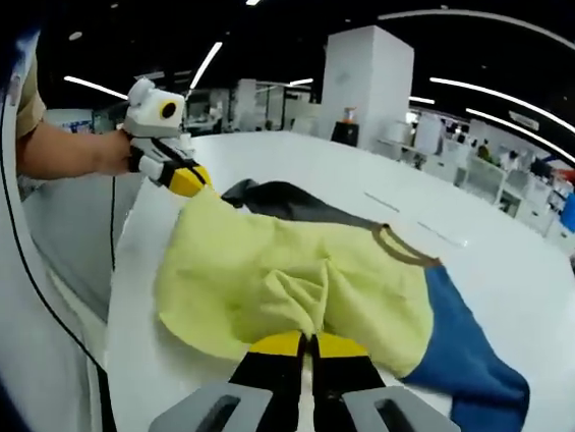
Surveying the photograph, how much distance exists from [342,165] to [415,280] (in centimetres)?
64.2

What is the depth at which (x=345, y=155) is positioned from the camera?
3.403 ft

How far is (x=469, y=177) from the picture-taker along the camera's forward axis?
5.075 feet

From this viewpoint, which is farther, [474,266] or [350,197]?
[350,197]

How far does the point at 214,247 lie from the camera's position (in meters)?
0.185

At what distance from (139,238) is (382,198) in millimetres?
555

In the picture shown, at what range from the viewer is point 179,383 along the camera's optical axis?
0.126m

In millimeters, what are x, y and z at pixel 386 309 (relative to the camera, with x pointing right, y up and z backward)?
(102, -96, -192)

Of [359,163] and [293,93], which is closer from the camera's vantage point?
[359,163]

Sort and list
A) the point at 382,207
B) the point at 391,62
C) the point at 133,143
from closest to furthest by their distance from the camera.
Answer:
the point at 133,143
the point at 382,207
the point at 391,62

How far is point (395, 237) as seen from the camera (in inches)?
13.59

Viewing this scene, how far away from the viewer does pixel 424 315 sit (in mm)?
183

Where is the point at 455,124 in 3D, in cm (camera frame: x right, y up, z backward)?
(390.3, 227.8, -363.5)

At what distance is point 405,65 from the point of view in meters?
2.406

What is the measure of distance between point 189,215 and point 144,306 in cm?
12.9

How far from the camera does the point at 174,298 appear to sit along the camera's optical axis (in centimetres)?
15.4

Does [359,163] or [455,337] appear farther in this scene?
[359,163]

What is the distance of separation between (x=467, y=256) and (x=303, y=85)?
645.0 cm

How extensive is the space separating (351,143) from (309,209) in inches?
102.31

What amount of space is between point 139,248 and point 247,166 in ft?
1.616

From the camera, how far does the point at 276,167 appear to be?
2.376 ft

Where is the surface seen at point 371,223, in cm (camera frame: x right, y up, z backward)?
(16.0, -1.3, -38.7)

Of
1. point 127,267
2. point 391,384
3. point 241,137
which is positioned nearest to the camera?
point 391,384
